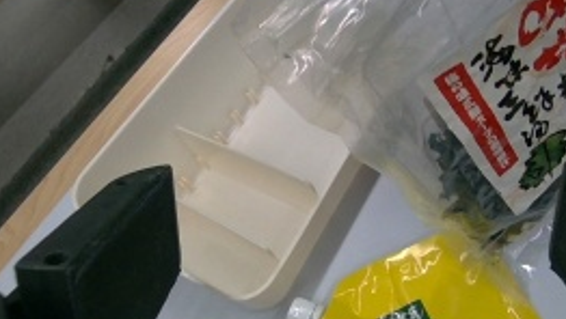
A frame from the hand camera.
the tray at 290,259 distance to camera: 300 millimeters
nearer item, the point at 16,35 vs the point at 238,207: The point at 238,207
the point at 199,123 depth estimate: 392 millimeters
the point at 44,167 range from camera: 1370 millimeters
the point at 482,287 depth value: 290 millimeters
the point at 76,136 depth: 1403 millimeters
